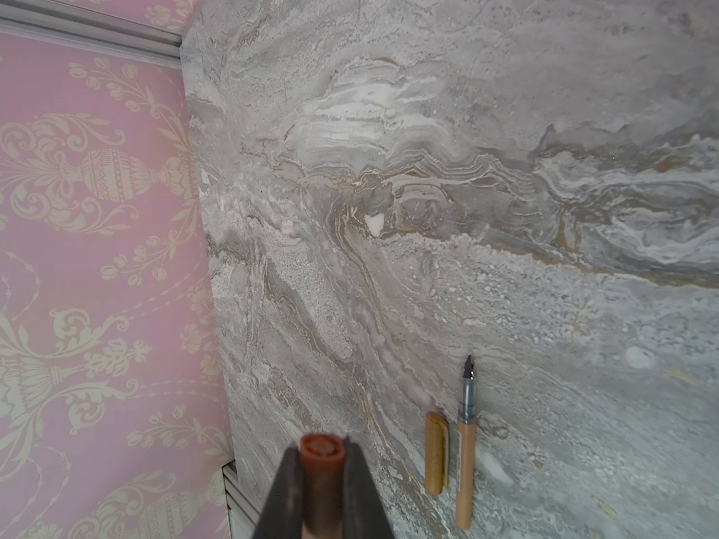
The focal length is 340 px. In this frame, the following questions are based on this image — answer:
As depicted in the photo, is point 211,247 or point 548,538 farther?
point 211,247

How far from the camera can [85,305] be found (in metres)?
0.49

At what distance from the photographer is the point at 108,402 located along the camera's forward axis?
506 millimetres

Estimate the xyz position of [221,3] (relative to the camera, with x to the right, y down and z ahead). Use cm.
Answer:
(-17.5, -31.5, 41.5)

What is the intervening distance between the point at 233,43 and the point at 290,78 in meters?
0.13

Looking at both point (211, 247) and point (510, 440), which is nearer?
point (510, 440)

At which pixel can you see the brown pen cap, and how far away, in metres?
(320, 460), 0.088 metres

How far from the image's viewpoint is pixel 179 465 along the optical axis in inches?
22.99

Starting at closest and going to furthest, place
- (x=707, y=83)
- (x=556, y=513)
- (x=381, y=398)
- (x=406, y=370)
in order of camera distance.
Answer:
(x=707, y=83) → (x=556, y=513) → (x=406, y=370) → (x=381, y=398)

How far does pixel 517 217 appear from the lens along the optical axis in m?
0.21

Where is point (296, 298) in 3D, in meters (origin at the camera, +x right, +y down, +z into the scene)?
(-0.073, 0.030, 0.383)

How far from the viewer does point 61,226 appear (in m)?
0.46

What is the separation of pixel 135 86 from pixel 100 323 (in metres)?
0.37

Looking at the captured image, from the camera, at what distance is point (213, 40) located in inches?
17.42

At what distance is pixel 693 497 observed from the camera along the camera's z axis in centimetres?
17.7

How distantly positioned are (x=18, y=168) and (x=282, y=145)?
402mm

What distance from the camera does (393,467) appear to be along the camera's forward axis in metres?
0.31

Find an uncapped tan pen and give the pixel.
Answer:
(466,447)

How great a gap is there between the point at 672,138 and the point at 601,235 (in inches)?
1.78
